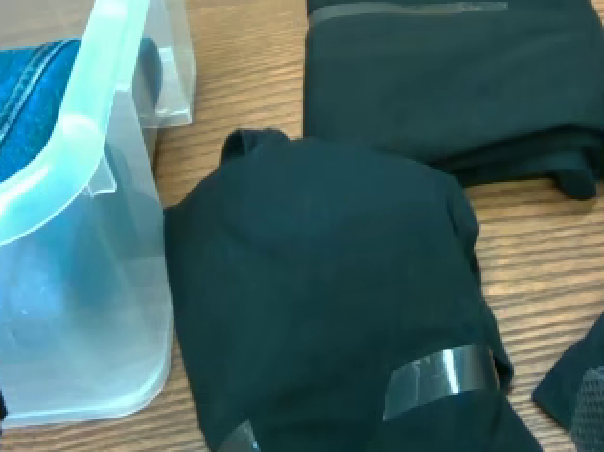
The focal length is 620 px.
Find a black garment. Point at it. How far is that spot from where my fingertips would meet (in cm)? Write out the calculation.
Where the fingertips would meet: at (286, 398), depth: about 9.5 cm
Black garment: at (325, 278), depth: about 21.2 cm
Ahead = object depth - fingertip depth = 21.2 - 9.5 = 11.7 cm
Right of the fingertips: about 1.3 cm
Down from the fingertips: about 0.2 cm
Straight-line distance = sqrt(ahead^2 + right^2 + down^2) = sqrt(11.7^2 + 1.3^2 + 0.2^2) = 11.8 cm
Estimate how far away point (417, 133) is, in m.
0.271
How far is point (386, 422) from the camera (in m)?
0.185
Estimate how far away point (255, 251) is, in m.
0.230
